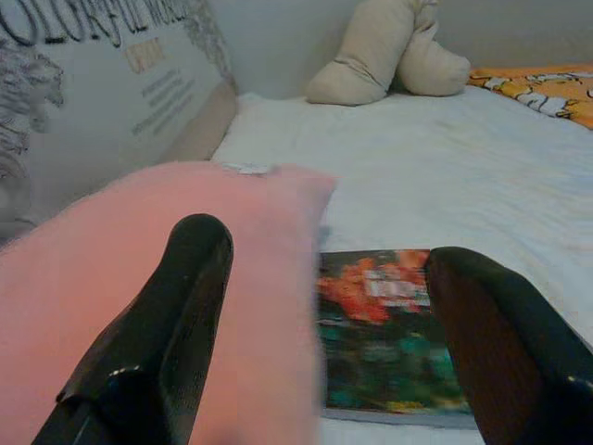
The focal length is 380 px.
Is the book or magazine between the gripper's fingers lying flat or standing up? Lying flat
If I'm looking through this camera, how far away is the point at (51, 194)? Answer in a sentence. The photo places the point at (51, 194) at a depth of 37.3 cm.
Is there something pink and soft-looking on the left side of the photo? Yes, there is.
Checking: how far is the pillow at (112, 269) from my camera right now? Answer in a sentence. The pillow at (112, 269) has a depth from the camera of 22.0 cm.
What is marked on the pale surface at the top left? Dark lettering and line drawings
